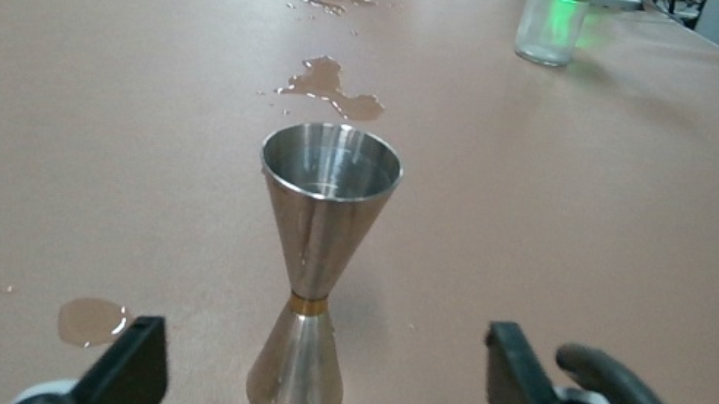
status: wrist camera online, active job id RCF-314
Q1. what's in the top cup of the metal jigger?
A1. some clear liquid

Q2. In the image from the wrist camera, what shift lines the gripper up on the steel hourglass-shaped jigger at x=318, y=271? Report lengths in millimetres. Format: JSON Positive means left and up.
A2. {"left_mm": 6, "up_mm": 11}

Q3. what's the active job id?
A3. the active job id is RCF-314.

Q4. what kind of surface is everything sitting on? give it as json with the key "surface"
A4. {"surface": "flat tan-brown tabletop"}

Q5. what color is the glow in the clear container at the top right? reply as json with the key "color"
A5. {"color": "green"}

